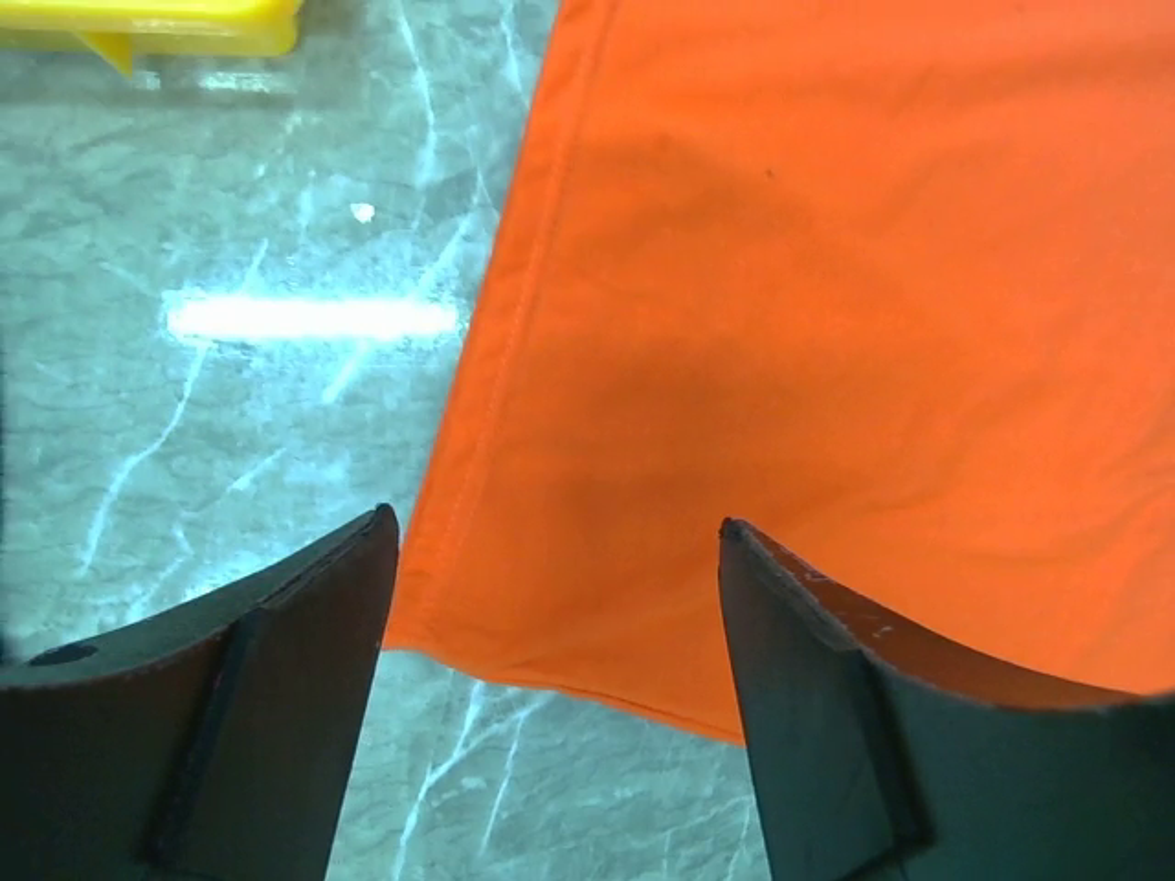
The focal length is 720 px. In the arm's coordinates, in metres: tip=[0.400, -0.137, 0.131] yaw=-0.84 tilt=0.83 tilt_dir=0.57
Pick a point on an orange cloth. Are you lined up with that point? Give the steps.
Orange cloth: pixel (830, 283)
Going straight down, the gripper lands at: (516, 471)
Gap right in the picture ≈ 0.119 m
Gap up in the picture ≈ 0.072 m
Picture right, in the arm's axes = (cos(yaw), sin(yaw)) = (cos(-0.84), sin(-0.84)) = (0.667, -0.745)
Picture up, in the arm's axes = (-sin(yaw), cos(yaw)) = (0.745, 0.667)
Move = gap right × picture right + gap up × picture up = 0.119 × (0.667, -0.745) + 0.072 × (0.745, 0.667) = (0.133, -0.041) m
New position = tip + move = (0.400, -0.137) + (0.133, -0.041) = (0.533, -0.178) m
Length of the move = √(0.133² + (-0.041)²) = 0.139 m
Lined up (within 0.02 m)? 0.139 ≥ 0.02, so no
